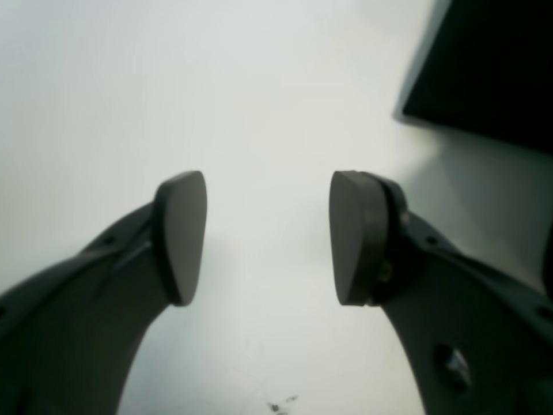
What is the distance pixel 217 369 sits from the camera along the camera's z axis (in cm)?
19.2

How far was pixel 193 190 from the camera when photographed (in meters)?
0.105

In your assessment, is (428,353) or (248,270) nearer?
(428,353)

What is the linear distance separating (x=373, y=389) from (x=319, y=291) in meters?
0.062

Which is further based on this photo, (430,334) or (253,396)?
(253,396)

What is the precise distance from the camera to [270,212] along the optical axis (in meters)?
0.206

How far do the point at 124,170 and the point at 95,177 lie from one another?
22 mm

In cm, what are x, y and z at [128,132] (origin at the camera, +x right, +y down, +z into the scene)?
(-10.9, -5.5, 23.2)

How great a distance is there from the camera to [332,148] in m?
0.208

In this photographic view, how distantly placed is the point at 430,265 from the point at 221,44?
0.224m

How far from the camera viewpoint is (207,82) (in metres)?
0.230

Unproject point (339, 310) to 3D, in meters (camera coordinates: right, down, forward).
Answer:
(0.038, 0.062, 0.188)

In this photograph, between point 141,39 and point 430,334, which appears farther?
point 141,39

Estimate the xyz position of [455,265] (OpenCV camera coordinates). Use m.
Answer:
(0.038, 0.012, 0.066)

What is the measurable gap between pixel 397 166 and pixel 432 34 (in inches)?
3.80

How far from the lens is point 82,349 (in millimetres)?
63

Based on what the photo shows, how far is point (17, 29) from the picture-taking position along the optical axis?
0.263 metres

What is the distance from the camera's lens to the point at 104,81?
0.242 meters

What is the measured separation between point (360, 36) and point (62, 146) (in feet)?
0.767

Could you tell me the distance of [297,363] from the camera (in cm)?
18.6

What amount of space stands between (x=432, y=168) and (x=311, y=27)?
0.428ft
